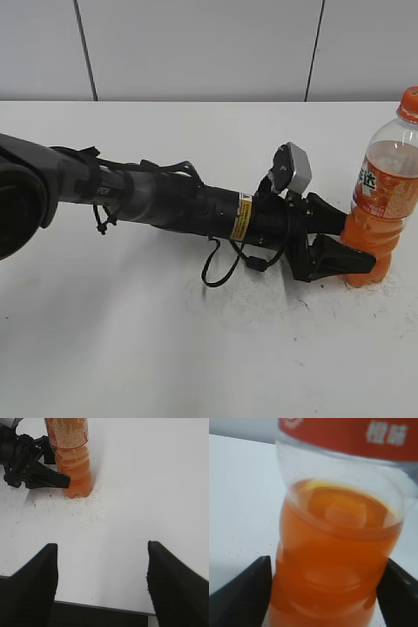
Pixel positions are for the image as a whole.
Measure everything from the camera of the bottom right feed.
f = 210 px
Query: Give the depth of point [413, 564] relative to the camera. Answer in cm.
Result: It's roughly 21.1 centimetres from the lens.
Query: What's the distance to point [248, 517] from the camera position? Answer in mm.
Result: Maybe 228 millimetres.
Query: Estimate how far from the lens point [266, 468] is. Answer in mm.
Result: Maybe 345 millimetres.
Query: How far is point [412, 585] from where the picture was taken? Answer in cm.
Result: Maybe 8.5 centimetres.
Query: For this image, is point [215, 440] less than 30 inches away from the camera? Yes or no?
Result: Yes.
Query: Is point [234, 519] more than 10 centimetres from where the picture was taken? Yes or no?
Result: Yes.
